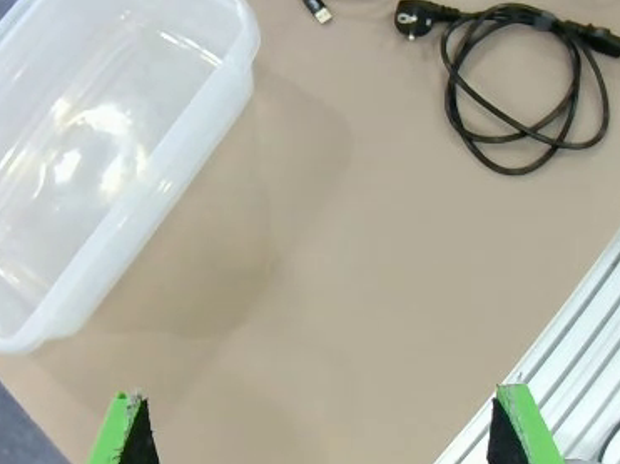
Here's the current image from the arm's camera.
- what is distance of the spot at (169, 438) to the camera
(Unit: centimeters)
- 48.8 centimeters
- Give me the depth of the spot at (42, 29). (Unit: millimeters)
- 512 millimeters
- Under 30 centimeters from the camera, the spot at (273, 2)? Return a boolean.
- false
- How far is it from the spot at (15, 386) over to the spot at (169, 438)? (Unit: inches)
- 6.3 inches
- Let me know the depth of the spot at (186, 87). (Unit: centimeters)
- 54.8 centimeters
